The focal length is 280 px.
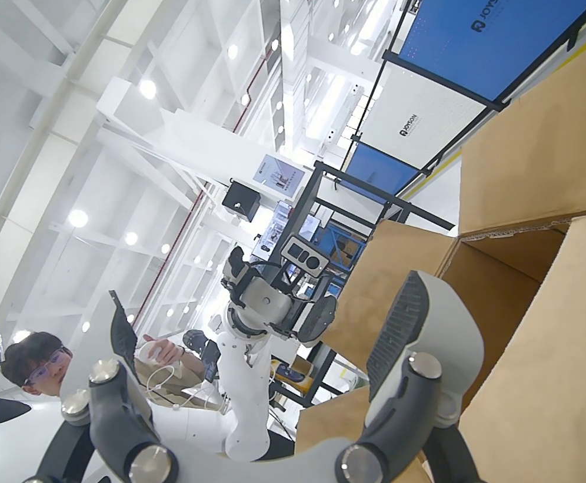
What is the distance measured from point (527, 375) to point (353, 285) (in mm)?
292

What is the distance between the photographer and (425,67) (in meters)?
2.580

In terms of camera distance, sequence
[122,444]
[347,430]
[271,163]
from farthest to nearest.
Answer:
[271,163] → [347,430] → [122,444]

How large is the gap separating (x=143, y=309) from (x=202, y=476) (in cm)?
609.6

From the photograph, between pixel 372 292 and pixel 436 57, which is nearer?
pixel 372 292

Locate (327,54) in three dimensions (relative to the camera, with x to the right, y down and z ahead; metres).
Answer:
(0.608, -3.321, 5.234)

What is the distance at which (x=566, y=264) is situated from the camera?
0.630 ft

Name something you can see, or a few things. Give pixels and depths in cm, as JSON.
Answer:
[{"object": "box wall", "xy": [566, 328], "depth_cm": 16.8}]

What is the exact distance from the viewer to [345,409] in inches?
14.27

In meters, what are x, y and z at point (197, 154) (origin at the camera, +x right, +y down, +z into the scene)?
(-1.451, -1.270, 4.278)

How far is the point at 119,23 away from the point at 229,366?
14.823 ft

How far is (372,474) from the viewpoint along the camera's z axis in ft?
0.171

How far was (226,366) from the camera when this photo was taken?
45.7 centimetres

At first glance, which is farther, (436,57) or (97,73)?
(97,73)

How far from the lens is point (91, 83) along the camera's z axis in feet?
10.699

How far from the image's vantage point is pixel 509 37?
2.062m

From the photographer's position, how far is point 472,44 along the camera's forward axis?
2.231m

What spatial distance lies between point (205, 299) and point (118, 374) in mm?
6462
